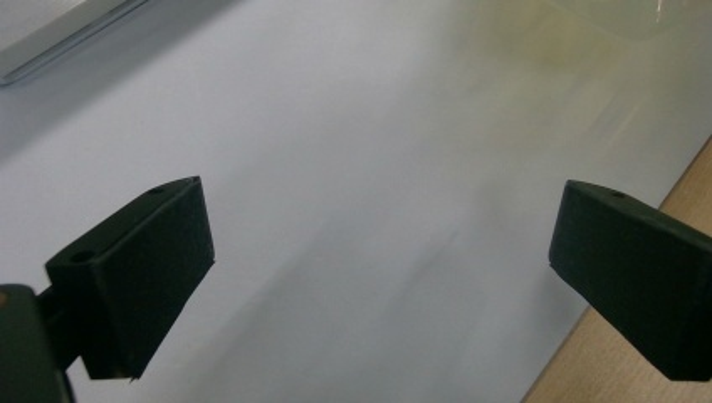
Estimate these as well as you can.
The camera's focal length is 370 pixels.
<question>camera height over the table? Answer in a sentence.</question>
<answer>It's 12.2 cm up.</answer>
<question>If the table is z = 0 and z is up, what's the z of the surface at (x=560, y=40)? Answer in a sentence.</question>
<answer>It's 0.0 cm up.</answer>
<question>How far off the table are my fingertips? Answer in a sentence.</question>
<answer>The drop is 2.0 cm.</answer>
